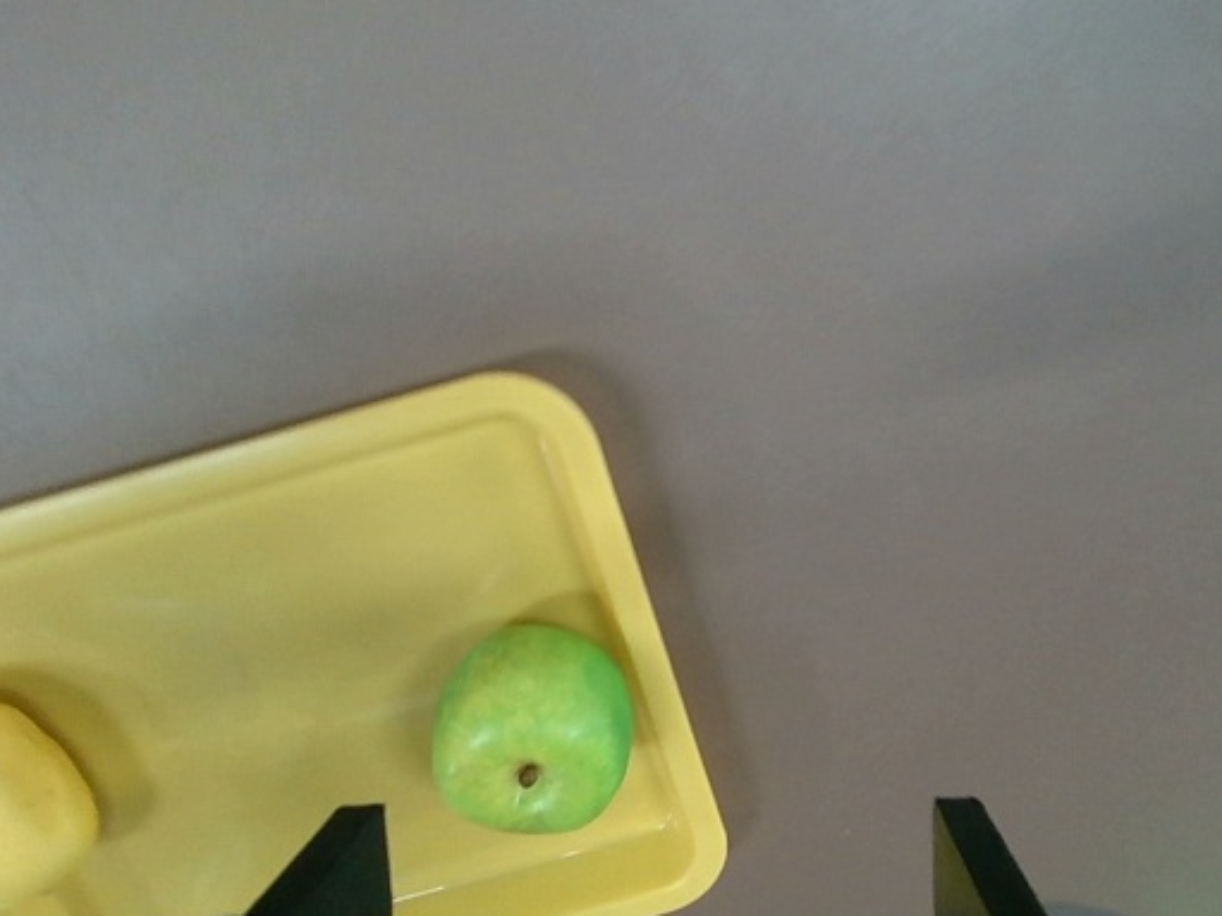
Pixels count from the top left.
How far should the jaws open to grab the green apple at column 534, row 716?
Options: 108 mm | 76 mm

76 mm

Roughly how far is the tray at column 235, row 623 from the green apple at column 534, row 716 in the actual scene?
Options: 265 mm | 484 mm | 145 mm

145 mm

